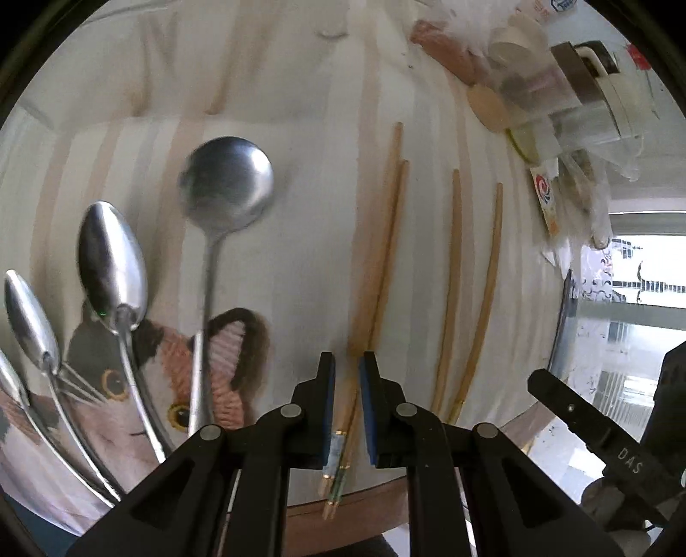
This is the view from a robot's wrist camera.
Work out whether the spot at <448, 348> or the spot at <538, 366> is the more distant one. spot at <538, 366>
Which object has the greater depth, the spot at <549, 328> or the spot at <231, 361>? spot at <549, 328>
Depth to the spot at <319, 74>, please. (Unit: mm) 116
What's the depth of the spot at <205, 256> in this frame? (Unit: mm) 100
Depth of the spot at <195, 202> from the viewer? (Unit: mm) 97
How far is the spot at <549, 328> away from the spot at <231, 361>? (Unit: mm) 350
